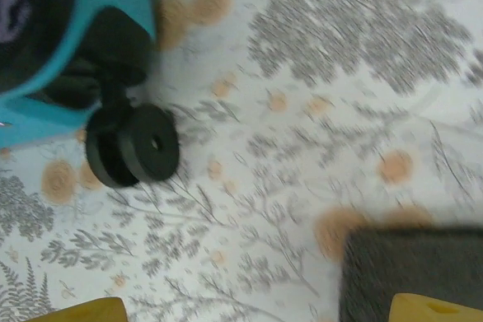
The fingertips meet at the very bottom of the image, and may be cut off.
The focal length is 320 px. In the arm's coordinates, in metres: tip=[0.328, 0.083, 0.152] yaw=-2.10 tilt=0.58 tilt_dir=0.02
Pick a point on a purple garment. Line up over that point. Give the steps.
Purple garment: at (9, 7)
Spot straight below the gripper: (320, 248)
Gap right in the picture ≈ -0.121 m
Gap up in the picture ≈ 0.122 m
Picture right, in the arm's axes = (cos(yaw), sin(yaw)) = (cos(-2.10), sin(-2.10)) = (-0.505, -0.863)
Picture up, in the arm's axes = (-sin(yaw), cos(yaw)) = (0.863, -0.505)
Move = gap right × picture right + gap up × picture up = -0.121 × (-0.505, -0.863) + 0.122 × (0.863, -0.505) = (0.166, 0.043) m
Target = tip + move = (0.328, 0.083) + (0.166, 0.043) = (0.494, 0.126) m
Length of the move = √(0.166² + 0.043²) = 0.171 m
Lined up to begin with (within 0.02 m)? 0.171 ≥ 0.02, so no
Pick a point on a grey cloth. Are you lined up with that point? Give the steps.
Grey cloth: at (463, 267)
Spot straight below the gripper: (320, 248)
Gap right in the picture ≈ 0.079 m
Gap up in the picture ≈ -0.004 m
Picture right, in the arm's axes = (cos(yaw), sin(yaw)) = (cos(-2.10), sin(-2.10)) = (-0.505, -0.863)
Picture up, in the arm's axes = (-sin(yaw), cos(yaw)) = (0.863, -0.505)
Move = gap right × picture right + gap up × picture up = 0.079 × (-0.505, -0.863) + (-0.004) × (0.863, -0.505) = (-0.043, -0.066) m
Target = tip + move = (0.328, 0.083) + (-0.043, -0.066) = (0.285, 0.017) m
Length of the move = √((-0.043)² + (-0.066)²) = 0.079 m
Lined up (within 0.02 m)? 0.079 ≥ 0.02, so no
